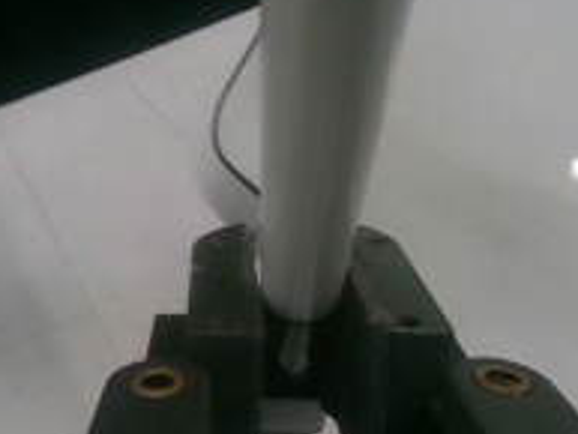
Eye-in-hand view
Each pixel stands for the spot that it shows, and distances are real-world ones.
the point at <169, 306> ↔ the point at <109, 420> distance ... 8.6 inches
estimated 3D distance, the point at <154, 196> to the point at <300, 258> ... 10.9 inches
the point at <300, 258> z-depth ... 3.1 inches
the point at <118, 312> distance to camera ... 11.0 inches
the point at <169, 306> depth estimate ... 10.9 inches
